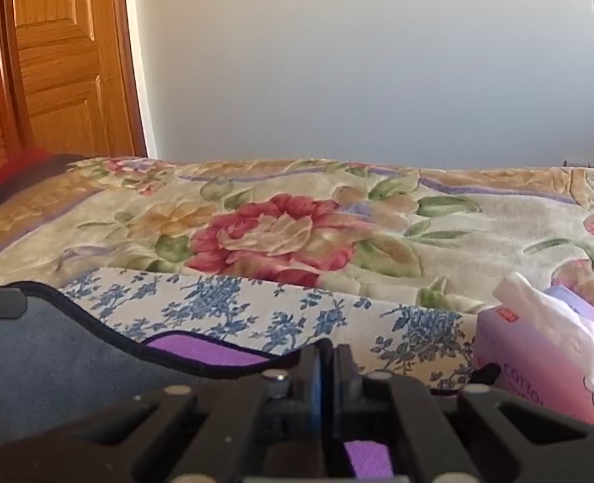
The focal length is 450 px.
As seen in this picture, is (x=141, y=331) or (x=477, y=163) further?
(x=477, y=163)

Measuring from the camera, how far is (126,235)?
2.348 ft

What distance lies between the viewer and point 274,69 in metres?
1.632

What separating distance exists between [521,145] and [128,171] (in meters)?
1.215

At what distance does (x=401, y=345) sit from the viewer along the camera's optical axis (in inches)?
14.44

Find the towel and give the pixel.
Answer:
(53,374)

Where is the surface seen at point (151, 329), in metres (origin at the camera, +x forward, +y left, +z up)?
(0.424, 0.147, -0.087)

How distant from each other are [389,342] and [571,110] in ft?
4.226

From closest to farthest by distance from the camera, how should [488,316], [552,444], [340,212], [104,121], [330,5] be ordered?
[552,444] → [488,316] → [340,212] → [330,5] → [104,121]

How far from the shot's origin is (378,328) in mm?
388

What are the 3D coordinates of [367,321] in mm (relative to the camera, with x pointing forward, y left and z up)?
(398, -64, -73)

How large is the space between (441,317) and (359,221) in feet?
0.983

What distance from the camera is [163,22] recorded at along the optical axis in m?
1.741

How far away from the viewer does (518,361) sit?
0.850ft

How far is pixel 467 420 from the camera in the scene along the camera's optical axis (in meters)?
0.076

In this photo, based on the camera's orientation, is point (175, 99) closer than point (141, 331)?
No

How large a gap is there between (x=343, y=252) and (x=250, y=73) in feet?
4.328

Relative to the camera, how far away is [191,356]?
0.373 meters
